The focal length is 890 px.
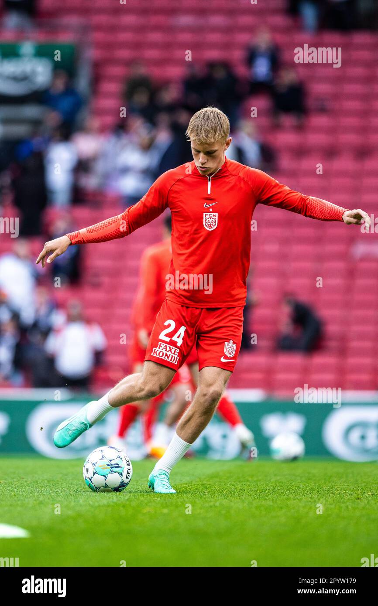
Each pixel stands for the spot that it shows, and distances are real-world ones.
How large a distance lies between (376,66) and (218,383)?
1468 centimetres

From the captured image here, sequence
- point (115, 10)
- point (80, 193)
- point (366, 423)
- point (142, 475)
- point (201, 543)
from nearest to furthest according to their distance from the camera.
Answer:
point (201, 543) < point (142, 475) < point (366, 423) < point (80, 193) < point (115, 10)

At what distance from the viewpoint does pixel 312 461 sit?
10.0m

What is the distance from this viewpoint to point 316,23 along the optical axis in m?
19.5

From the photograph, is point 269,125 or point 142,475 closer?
point 142,475

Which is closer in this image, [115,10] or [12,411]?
[12,411]

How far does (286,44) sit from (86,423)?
582 inches

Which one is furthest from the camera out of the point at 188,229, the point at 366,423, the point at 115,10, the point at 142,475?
the point at 115,10

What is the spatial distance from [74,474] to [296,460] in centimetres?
309

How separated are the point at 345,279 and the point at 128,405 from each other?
8.20 m

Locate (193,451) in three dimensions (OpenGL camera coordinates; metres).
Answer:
(0.06, -1.95, -11.61)

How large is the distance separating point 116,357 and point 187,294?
9300 mm

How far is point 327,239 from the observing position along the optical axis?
1658cm

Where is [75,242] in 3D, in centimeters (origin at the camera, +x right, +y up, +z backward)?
(-77, 41, -600)

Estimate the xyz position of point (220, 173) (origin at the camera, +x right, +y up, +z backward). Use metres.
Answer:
(0.21, 0.86, -5.92)

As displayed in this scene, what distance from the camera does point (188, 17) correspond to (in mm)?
20219

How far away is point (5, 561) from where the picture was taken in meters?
4.08

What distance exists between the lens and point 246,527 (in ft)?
15.3

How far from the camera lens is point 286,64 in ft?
60.4

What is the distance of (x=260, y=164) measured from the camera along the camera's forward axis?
649 inches

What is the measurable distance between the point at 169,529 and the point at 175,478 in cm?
263

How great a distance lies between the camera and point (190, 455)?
1113 centimetres
